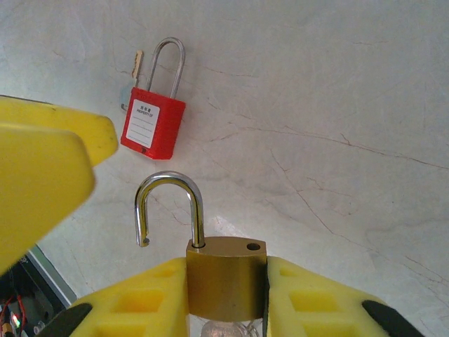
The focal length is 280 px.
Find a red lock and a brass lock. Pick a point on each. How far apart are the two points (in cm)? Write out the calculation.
Red lock: pixel (153, 115), depth ≈ 19.6 cm
Brass lock: pixel (226, 266), depth ≈ 7.9 cm
Gap in the image plane ≈ 8.3 cm
Depth gap = 19.6 − 7.9 = 11.7 cm
Distance = √(gap in the image plane² + depth gap²) = √(8.3² + 11.7²) = 14.3 cm
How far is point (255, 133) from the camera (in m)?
0.179
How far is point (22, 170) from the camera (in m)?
0.049
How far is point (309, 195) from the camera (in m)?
0.163
